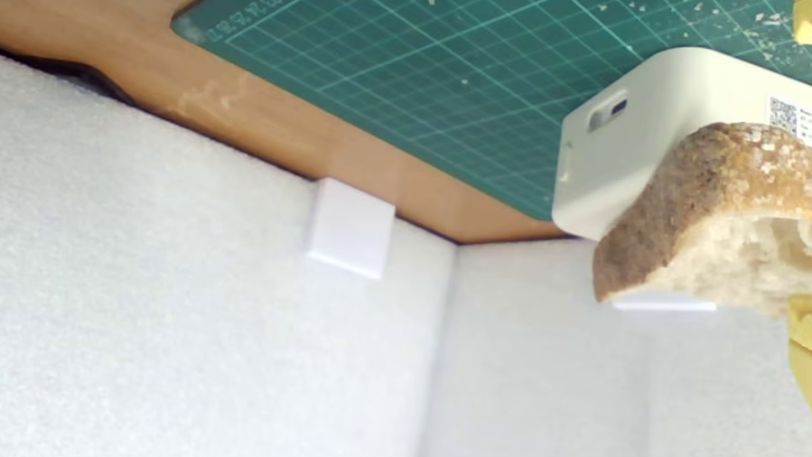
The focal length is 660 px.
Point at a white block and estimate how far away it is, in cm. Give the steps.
Location: (350, 228)
Endpoints: (342, 268), (358, 190)
Apparent size = √((358 − 342)² + (268 − 190)²) = 80 px
True size ≈ 6.6 cm
Depth = focal length × true size / apparent size = 660 × 6.6 / 80 = 54.5 cm
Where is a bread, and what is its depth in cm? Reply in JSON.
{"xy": [735, 256], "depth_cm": 26.8}
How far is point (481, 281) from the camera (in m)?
0.605
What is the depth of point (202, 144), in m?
0.486
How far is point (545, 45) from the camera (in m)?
0.303
